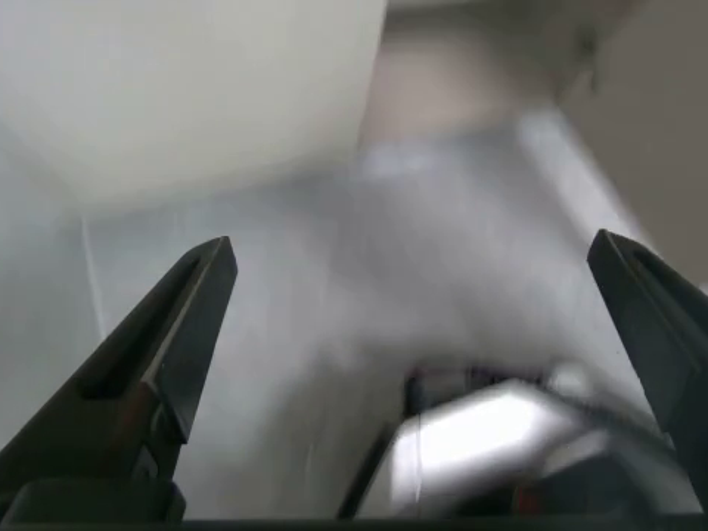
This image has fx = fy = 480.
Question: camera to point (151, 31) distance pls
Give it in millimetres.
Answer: It's about 425 mm away.

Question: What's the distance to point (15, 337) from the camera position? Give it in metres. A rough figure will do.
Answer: 0.53 m.

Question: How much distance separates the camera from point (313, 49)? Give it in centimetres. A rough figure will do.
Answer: 52 cm.

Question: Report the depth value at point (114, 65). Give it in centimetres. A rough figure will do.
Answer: Approximately 45 cm.

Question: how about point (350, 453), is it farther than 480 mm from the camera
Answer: Yes

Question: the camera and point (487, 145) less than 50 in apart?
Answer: Yes

